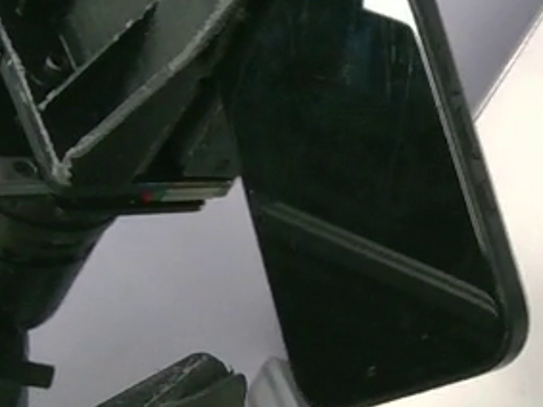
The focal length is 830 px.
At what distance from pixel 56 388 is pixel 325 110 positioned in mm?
587

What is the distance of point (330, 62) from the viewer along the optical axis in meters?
0.198

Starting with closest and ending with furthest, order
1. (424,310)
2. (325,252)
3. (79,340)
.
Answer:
(424,310) < (325,252) < (79,340)

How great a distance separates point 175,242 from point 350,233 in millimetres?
515

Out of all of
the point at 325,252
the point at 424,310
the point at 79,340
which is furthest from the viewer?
the point at 79,340

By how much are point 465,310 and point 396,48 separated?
0.058 meters

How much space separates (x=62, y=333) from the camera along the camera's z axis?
0.710m

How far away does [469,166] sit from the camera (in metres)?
0.166

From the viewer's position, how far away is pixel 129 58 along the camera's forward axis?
246mm

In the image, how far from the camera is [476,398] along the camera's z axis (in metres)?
0.528

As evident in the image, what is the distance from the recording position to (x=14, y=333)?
0.354m

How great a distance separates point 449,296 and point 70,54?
15.2 centimetres

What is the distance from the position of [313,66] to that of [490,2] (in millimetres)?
531

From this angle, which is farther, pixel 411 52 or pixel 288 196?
pixel 288 196

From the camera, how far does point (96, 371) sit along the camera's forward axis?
73.2cm

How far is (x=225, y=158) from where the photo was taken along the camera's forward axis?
26.4 centimetres

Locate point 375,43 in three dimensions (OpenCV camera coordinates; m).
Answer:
(0.023, -0.035, 0.186)

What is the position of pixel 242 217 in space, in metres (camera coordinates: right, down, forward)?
(-0.020, 0.013, 0.708)

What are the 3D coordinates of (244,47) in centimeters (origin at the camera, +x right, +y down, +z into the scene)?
(-0.6, -4.0, 22.4)

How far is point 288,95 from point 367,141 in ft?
0.100

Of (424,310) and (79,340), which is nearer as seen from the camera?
(424,310)

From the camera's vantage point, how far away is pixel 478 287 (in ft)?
0.537
